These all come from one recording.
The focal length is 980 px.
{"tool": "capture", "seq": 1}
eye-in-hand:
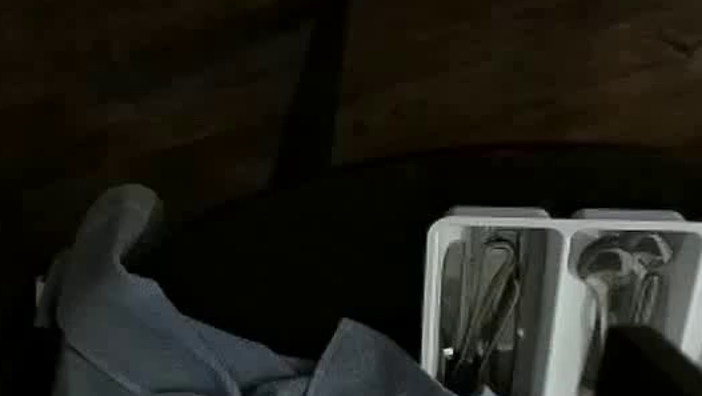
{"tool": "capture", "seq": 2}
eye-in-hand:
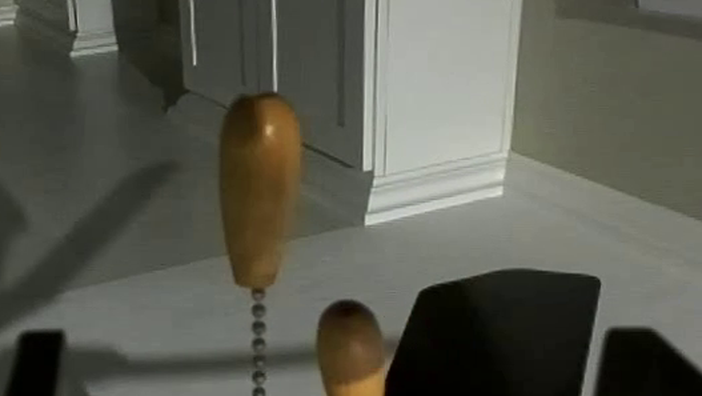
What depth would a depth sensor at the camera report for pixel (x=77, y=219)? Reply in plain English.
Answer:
That's 182 centimetres.
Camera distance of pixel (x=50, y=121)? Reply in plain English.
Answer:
Estimated at 251 centimetres.
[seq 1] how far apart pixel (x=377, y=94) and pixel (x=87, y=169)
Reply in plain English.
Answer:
Around 44 centimetres.
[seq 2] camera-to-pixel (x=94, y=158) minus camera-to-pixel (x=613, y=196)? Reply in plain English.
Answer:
Pixel (x=94, y=158) is farther by 30 centimetres.
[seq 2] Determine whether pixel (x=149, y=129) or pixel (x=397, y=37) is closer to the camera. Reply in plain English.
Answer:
It's pixel (x=397, y=37).
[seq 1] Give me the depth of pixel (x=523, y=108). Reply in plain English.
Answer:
About 132 centimetres from the camera.
